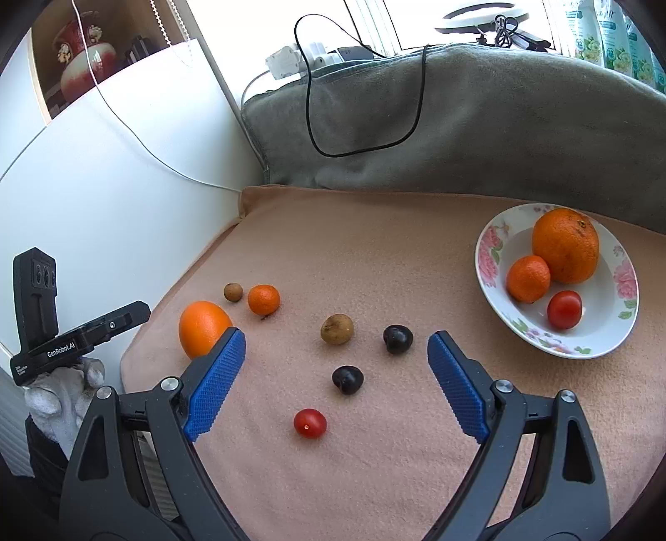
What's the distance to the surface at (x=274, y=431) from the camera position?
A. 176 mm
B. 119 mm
A.

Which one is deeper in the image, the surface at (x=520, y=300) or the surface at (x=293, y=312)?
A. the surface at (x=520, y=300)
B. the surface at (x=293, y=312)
B.

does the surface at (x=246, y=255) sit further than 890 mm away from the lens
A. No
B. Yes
A.

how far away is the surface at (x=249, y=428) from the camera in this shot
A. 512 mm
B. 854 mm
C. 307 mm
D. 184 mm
D.

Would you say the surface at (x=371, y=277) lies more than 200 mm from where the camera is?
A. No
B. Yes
B.

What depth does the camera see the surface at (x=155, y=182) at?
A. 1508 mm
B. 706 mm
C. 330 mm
C.

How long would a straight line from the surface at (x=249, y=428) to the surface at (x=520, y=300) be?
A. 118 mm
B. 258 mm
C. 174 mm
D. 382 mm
B.

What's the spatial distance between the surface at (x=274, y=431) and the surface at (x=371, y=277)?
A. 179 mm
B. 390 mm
A.

